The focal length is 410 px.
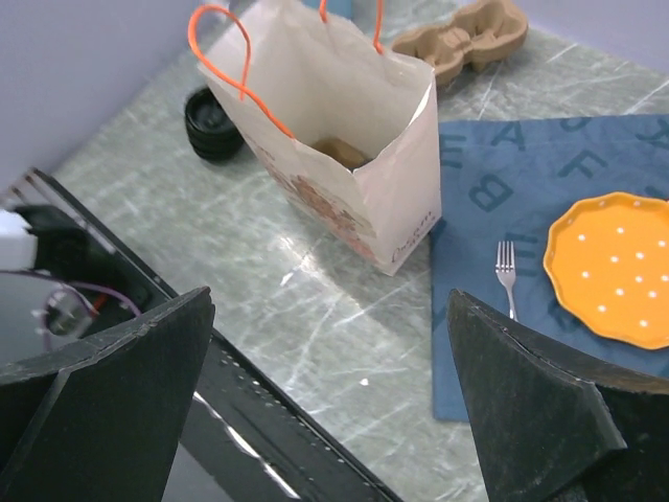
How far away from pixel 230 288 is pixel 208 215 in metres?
0.133

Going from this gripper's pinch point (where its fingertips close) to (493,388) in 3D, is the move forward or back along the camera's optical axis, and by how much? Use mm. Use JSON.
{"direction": "back", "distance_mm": 44}

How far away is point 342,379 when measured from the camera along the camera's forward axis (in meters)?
0.512

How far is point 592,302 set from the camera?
0.487 m

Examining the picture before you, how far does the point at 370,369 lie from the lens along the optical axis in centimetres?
51.1

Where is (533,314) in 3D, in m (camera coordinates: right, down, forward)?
(0.233, 0.080, 0.499)

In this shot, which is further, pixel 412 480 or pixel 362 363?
pixel 362 363

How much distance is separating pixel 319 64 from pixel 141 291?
1.343 feet

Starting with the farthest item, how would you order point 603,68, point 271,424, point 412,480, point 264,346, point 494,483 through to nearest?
point 603,68 > point 264,346 > point 271,424 > point 412,480 > point 494,483

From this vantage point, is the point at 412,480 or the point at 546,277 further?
the point at 546,277

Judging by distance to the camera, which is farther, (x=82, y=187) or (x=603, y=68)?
(x=82, y=187)

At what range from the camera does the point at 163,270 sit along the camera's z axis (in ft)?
2.047

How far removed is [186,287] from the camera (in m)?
0.605

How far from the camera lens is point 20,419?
0.206 feet

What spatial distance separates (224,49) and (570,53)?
558mm

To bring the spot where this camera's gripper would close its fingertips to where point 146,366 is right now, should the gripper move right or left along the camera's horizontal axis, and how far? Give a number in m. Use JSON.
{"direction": "left", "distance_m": 0.043}

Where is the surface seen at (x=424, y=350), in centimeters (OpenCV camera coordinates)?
(10.2, 12.6, 50.9)

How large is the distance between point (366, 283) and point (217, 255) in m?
0.230

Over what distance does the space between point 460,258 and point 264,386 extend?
0.992ft

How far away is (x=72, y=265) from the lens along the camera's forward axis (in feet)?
1.770

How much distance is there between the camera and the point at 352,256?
57.8 cm

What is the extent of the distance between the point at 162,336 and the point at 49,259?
51.4cm

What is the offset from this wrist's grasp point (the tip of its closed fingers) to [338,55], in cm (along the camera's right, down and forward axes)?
(0.1, -22.2, 28.2)

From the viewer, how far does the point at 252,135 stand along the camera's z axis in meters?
0.425

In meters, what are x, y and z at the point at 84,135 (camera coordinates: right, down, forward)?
(-0.503, -0.221, 0.791)

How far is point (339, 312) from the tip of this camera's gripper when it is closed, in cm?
40.5

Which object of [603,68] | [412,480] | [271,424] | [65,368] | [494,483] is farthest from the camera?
[603,68]
